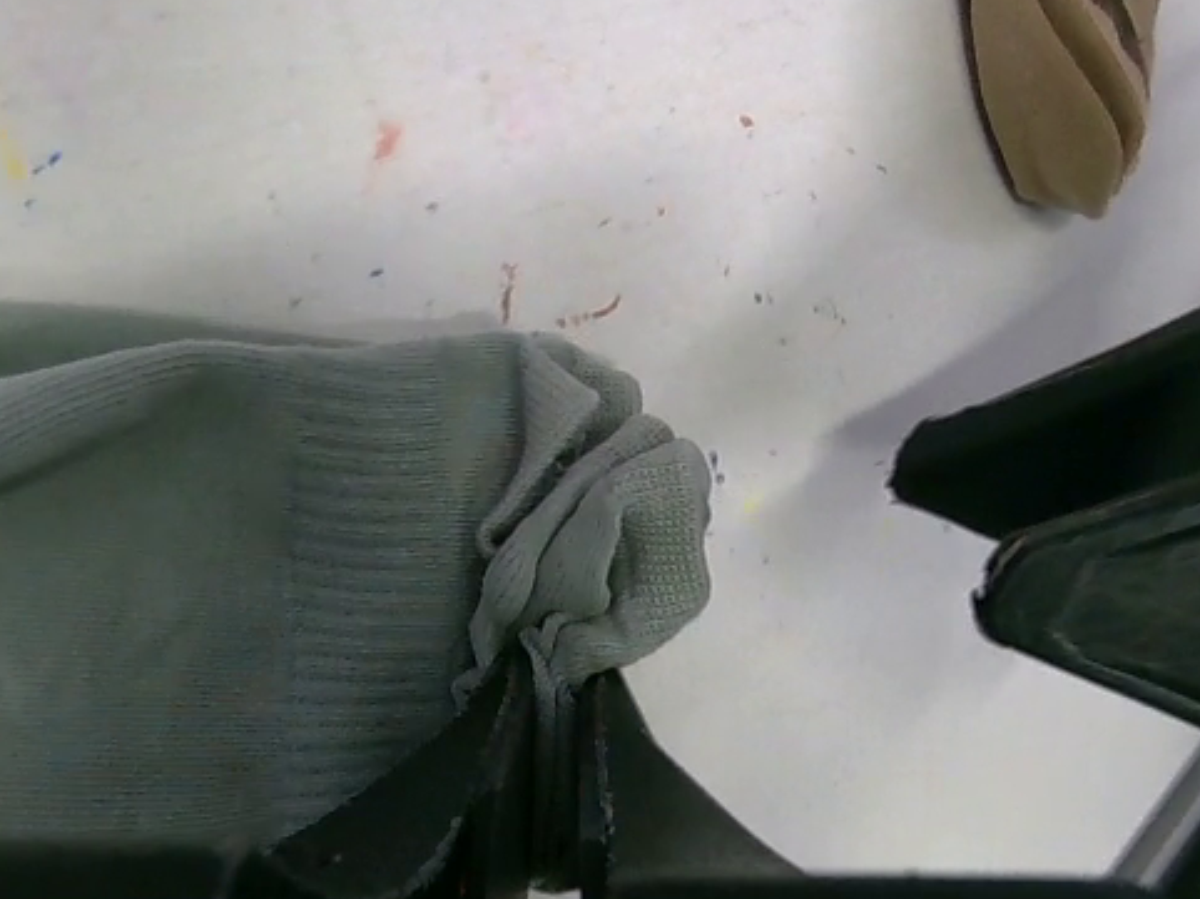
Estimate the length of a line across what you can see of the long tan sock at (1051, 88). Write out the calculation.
True span ≈ 3.3 cm
Opposite edges: (979, 88), (1146, 88)
Apparent span = 1146 - 979 = 167 px
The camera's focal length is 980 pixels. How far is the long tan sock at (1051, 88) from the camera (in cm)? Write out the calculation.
Depth = focal length × true span / apparent span = 980 × 3.3 / 167 = 19.4 cm
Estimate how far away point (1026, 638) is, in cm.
11.6
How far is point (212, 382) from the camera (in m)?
0.117
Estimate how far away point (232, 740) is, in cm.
12.5
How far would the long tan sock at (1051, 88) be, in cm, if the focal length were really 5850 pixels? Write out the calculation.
Depth = focal length × true span / apparent span = 5850 × 3.3 / 167 = 115.6 cm
